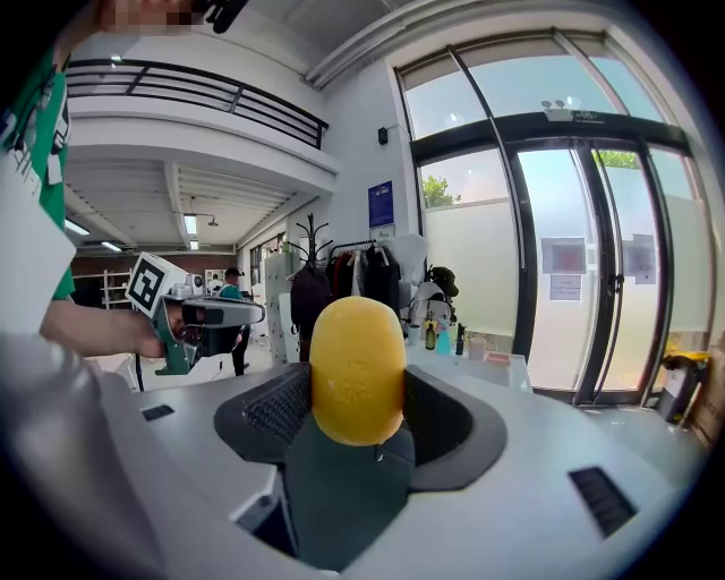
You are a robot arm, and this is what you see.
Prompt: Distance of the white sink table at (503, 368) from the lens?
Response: approx. 62.4 cm

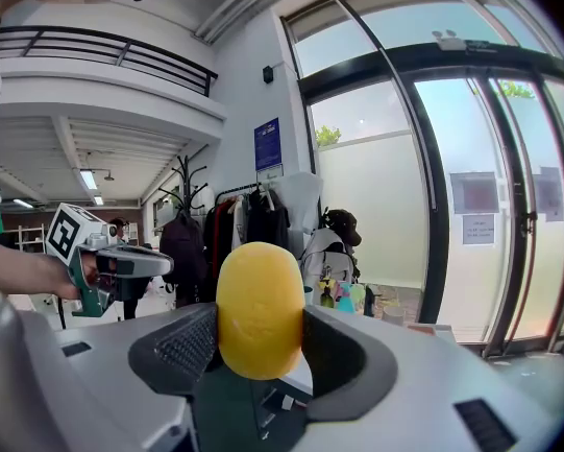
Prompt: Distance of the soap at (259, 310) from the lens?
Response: approx. 8.3 cm

